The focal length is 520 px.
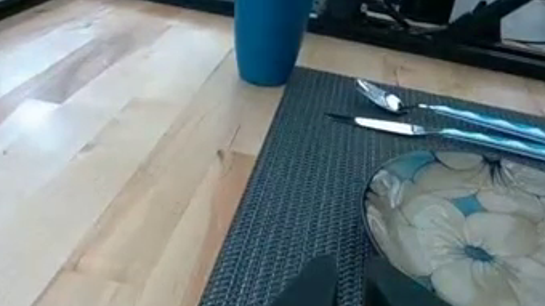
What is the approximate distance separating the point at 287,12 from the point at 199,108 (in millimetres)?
132

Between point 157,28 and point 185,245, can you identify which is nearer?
point 185,245

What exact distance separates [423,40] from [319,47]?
16.5cm

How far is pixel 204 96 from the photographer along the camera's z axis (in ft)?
1.590

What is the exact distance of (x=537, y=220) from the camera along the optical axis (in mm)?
357

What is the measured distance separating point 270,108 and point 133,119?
12.1 centimetres

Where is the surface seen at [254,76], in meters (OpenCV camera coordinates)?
(-0.018, -0.078, 0.540)

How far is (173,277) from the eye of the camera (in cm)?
28.1

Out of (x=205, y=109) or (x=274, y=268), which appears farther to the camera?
(x=205, y=109)

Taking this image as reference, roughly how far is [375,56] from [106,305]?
20.86 inches

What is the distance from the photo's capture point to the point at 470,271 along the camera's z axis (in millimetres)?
308

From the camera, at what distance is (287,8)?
0.506 metres

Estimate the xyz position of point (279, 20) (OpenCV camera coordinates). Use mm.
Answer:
(8, -127, 509)

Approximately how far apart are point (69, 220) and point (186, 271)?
0.083m

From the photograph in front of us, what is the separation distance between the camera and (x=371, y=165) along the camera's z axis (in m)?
0.411

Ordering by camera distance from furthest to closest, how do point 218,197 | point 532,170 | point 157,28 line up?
point 157,28 → point 532,170 → point 218,197

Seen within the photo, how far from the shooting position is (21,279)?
0.270 metres

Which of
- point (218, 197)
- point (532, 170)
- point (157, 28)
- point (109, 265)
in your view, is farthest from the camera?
point (157, 28)

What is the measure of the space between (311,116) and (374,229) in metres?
0.185

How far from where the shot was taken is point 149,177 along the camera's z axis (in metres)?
0.363

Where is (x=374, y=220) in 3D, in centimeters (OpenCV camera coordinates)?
(6.4, 4.2, 32.1)

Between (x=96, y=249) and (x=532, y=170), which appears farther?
(x=532, y=170)

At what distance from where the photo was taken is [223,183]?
1.196 ft
